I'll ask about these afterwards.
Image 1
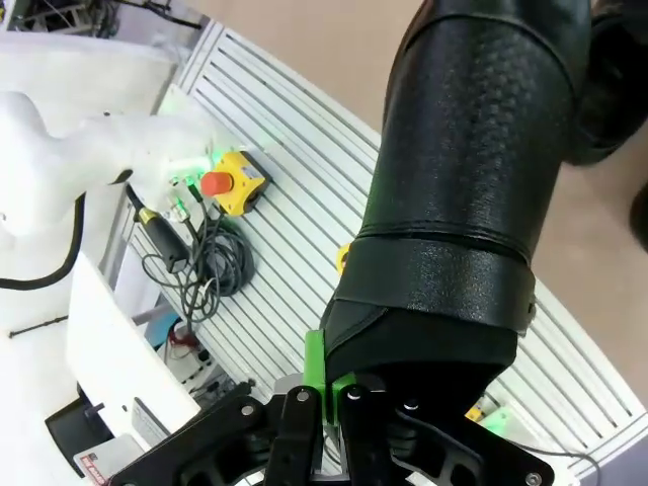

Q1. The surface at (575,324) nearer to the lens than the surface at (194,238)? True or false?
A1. true

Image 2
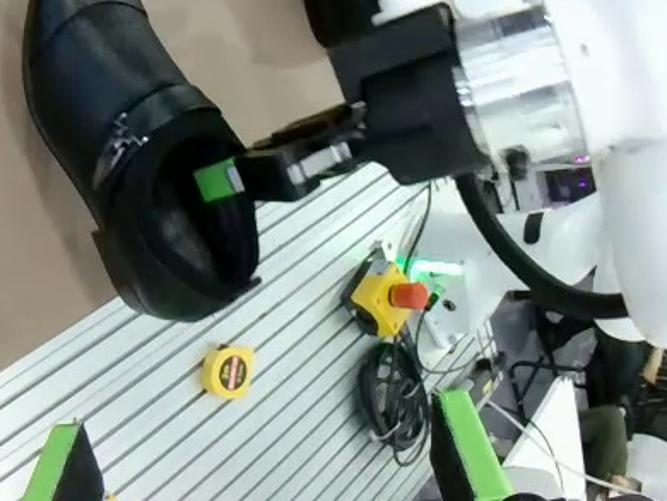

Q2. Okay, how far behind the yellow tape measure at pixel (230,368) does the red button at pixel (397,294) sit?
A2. 13.7 centimetres

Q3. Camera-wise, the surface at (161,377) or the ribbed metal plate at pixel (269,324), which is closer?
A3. the surface at (161,377)

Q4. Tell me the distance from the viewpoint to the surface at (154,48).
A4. 36.5 centimetres

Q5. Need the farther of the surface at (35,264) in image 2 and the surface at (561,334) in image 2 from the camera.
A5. the surface at (561,334) in image 2

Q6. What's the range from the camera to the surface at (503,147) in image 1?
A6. 10.0 centimetres

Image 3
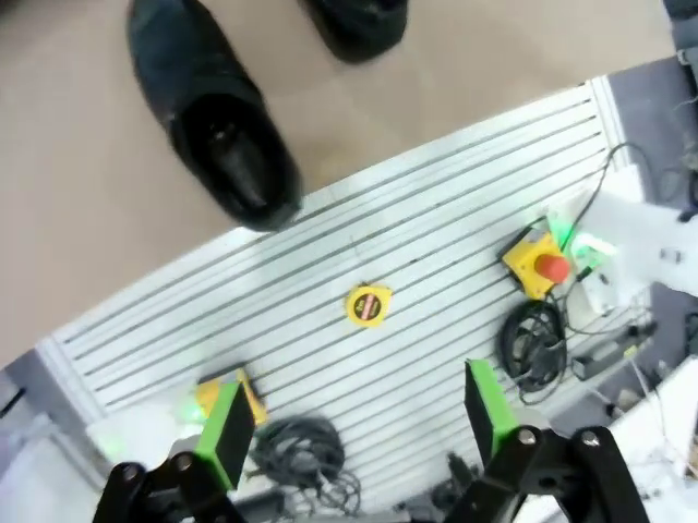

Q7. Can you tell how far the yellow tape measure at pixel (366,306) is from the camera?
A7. 54.0 centimetres

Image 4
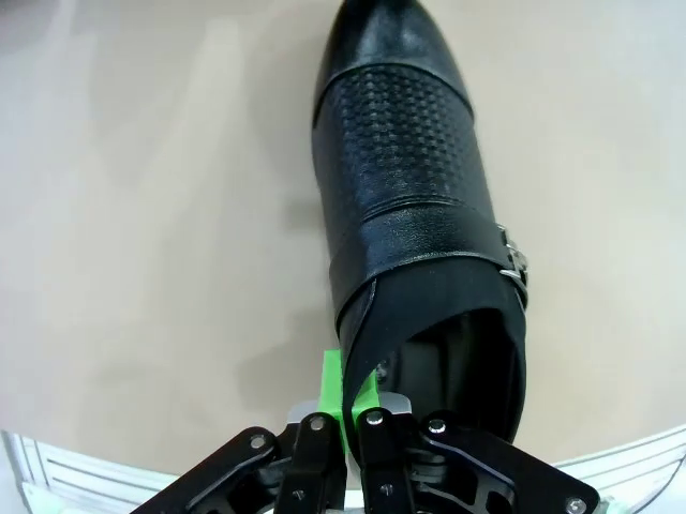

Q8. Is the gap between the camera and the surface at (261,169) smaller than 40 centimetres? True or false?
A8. true

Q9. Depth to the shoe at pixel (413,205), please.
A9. 12.7 centimetres

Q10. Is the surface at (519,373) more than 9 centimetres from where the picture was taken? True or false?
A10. true

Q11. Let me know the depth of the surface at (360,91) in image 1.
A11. 35.3 centimetres

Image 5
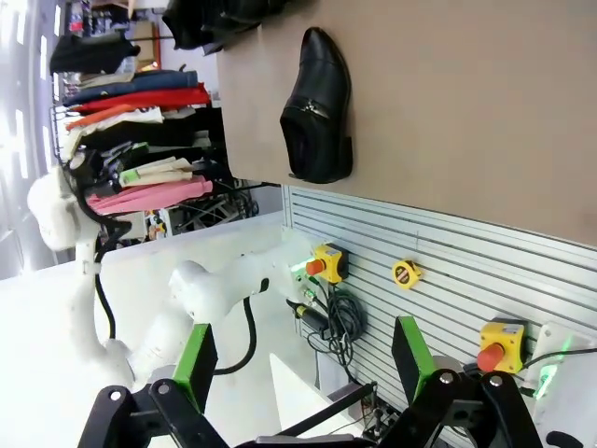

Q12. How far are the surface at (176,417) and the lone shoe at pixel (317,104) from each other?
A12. 49.7 centimetres

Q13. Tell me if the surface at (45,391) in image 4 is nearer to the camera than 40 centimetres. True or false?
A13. true

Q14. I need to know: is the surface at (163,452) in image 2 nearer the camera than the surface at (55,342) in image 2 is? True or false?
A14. false

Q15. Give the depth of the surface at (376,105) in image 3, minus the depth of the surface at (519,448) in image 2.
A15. -69.3 centimetres

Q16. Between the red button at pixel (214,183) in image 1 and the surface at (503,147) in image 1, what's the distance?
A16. 49.0 centimetres

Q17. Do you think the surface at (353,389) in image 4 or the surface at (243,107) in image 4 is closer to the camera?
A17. the surface at (353,389) in image 4

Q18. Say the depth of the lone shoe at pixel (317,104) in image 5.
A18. 50.7 centimetres

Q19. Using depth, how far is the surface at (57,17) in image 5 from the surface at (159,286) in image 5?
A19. 596.0 centimetres

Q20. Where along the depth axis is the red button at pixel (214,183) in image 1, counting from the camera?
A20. 53.2 centimetres

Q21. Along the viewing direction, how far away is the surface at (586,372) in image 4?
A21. 23.4 centimetres

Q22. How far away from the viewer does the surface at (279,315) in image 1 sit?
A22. 65.7 centimetres

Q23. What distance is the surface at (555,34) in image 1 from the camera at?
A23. 11.0 centimetres

